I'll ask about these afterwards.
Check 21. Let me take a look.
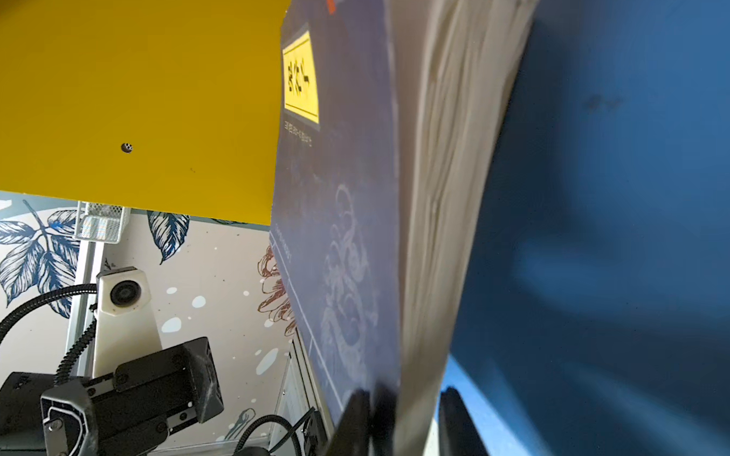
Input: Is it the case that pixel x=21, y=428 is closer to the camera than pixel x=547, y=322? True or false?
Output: false
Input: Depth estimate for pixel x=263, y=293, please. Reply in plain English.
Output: Looking through the camera, pixel x=263, y=293 is about 78 cm away.
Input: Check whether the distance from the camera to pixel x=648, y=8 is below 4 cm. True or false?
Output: false
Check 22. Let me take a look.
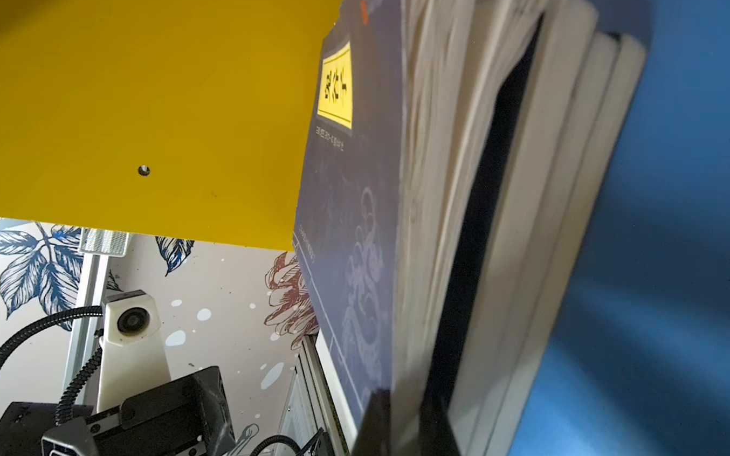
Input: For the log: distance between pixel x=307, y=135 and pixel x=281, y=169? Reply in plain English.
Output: Measured point to point, pixel x=307, y=135 and pixel x=281, y=169 are 3 cm apart.
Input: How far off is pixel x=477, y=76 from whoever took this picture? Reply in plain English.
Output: In camera coordinates, pixel x=477, y=76 has a depth of 7 cm.
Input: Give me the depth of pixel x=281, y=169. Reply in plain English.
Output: In camera coordinates, pixel x=281, y=169 has a depth of 25 cm.
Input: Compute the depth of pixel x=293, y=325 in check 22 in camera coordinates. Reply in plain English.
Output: The distance from the camera to pixel x=293, y=325 in check 22 is 79 cm.
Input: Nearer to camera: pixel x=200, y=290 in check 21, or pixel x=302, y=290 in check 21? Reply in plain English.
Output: In the comparison between pixel x=200, y=290 in check 21 and pixel x=302, y=290 in check 21, the closer to the camera is pixel x=302, y=290 in check 21.
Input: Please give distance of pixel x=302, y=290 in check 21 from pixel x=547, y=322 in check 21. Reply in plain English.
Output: From pixel x=302, y=290 in check 21 to pixel x=547, y=322 in check 21 it is 10 cm.
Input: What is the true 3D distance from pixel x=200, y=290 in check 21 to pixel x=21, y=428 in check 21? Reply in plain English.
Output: The distance of pixel x=200, y=290 in check 21 from pixel x=21, y=428 in check 21 is about 39 cm.
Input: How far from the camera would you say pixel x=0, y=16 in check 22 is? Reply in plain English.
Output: Relative to the camera, pixel x=0, y=16 in check 22 sits at a depth of 19 cm.
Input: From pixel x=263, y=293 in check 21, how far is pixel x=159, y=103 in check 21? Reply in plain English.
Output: Pixel x=263, y=293 in check 21 and pixel x=159, y=103 in check 21 are 58 cm apart.
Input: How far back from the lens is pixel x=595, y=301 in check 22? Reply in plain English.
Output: The camera sees pixel x=595, y=301 in check 22 at a depth of 9 cm.
